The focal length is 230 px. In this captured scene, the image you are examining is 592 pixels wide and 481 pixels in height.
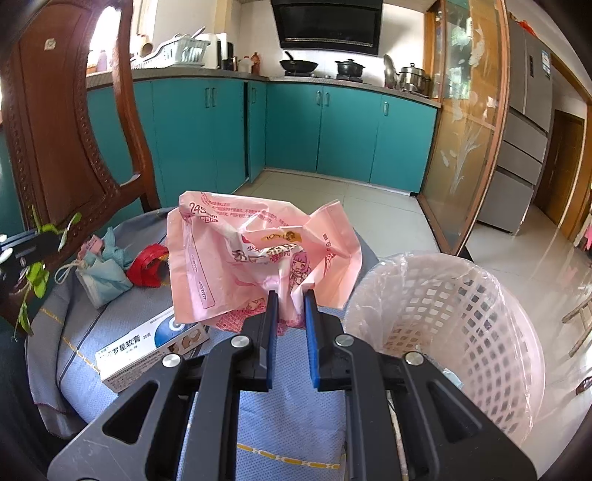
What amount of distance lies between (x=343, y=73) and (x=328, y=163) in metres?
0.791

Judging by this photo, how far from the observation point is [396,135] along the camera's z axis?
1403 mm

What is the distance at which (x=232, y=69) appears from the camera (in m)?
1.149

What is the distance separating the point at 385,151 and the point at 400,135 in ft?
0.543

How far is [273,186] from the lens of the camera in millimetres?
1590

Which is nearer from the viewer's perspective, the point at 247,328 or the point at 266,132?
the point at 247,328

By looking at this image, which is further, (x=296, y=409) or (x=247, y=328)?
(x=296, y=409)

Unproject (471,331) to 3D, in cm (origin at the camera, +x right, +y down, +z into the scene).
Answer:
(27.1, 13.9, 24.6)

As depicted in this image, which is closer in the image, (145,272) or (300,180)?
(145,272)

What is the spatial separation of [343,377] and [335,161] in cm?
173.0

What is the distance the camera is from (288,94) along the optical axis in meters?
1.420

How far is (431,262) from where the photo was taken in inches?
9.63

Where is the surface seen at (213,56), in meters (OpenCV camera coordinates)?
(-0.423, -0.979, 0.860)

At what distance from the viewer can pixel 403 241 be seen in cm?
115.6

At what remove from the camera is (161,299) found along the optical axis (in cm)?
25.3

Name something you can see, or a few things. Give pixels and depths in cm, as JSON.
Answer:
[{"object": "crumpled pink plastic bag", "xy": [236, 259], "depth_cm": 12.3}, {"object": "white lattice bin", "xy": [462, 333], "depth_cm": 25.9}, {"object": "white medicine box", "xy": [147, 348], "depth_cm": 17.2}, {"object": "blue face mask", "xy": [101, 276], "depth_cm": 21.7}]

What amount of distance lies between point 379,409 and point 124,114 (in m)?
0.512

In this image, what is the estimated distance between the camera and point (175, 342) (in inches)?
7.40
